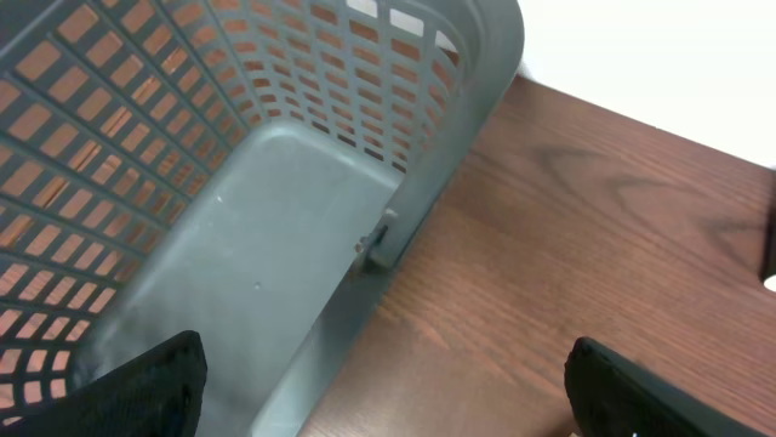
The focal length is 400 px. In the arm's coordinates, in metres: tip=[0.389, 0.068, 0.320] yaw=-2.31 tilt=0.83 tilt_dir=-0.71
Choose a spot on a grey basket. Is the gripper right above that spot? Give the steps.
Grey basket: pixel (279, 117)
Where the gripper would land: (398, 368)
Error right in the picture: about -0.139 m
Error up in the picture: about 0.273 m
Picture right, in the arm's axes = (cos(yaw), sin(yaw)) = (cos(-2.31), sin(-2.31)) = (-0.674, -0.739)
Picture up, in the arm's axes = (-sin(yaw), cos(yaw)) = (0.739, -0.674)
Move = error right * picture right + error up * picture up = -0.139 * (-0.674, -0.739) + 0.273 * (0.739, -0.674) = (0.295, -0.081) m
New position = tip + move = (0.389, 0.068) + (0.295, -0.081) = (0.684, -0.013) m
Length of the move = sqrt(0.295^2 + (-0.081)^2) = 0.306 m
Lined up (within 0.02 m)? 0.306 >= 0.02, so no
